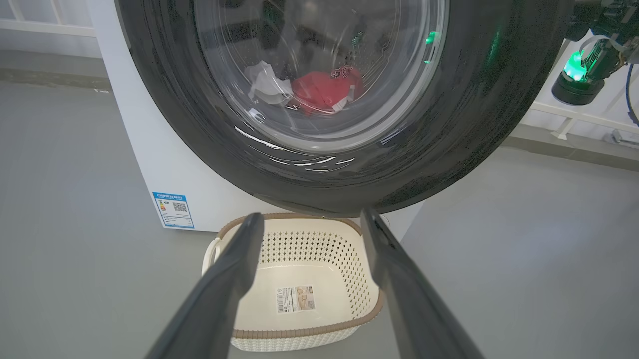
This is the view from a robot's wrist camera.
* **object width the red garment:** 2.9 inches
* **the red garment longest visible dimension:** 4.9 inches
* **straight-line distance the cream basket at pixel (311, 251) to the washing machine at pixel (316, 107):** 11.7 inches
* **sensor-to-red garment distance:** 17.1 inches
